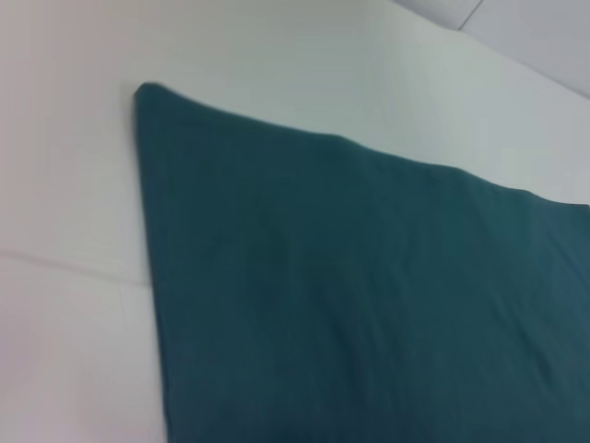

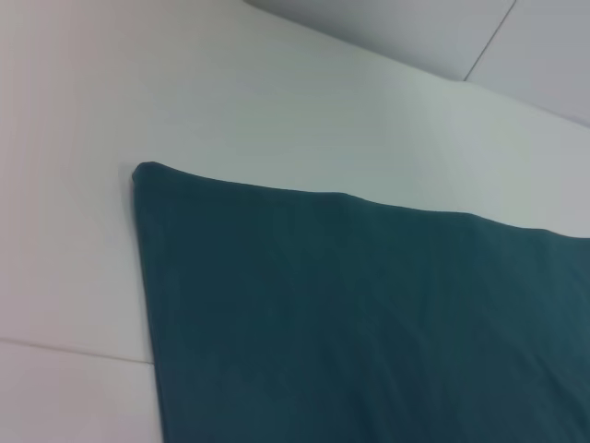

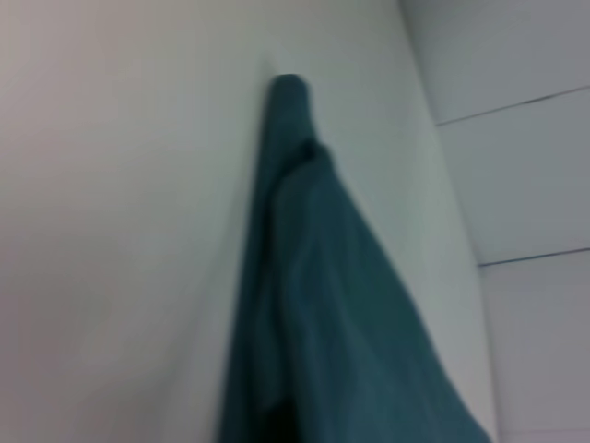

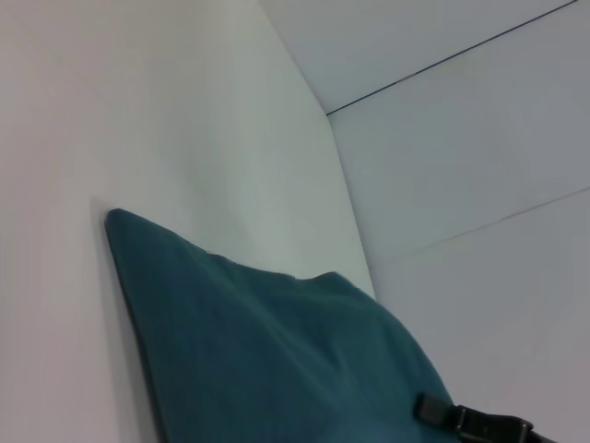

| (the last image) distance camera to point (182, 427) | 276 millimeters |
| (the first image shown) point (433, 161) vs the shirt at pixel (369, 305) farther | point (433, 161) |
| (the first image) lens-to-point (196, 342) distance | 294 millimeters |
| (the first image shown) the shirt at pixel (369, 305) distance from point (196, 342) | 130 millimeters |
